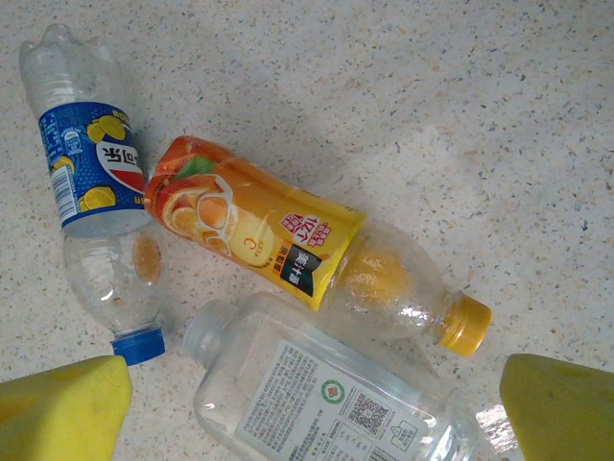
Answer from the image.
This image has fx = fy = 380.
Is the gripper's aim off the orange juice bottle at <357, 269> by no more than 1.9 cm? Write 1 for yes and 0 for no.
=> 0
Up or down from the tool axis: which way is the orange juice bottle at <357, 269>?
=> down
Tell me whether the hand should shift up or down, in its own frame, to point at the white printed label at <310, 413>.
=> down
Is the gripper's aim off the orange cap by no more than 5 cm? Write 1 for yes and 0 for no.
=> 0
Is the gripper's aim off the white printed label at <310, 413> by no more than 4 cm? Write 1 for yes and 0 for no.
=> 0
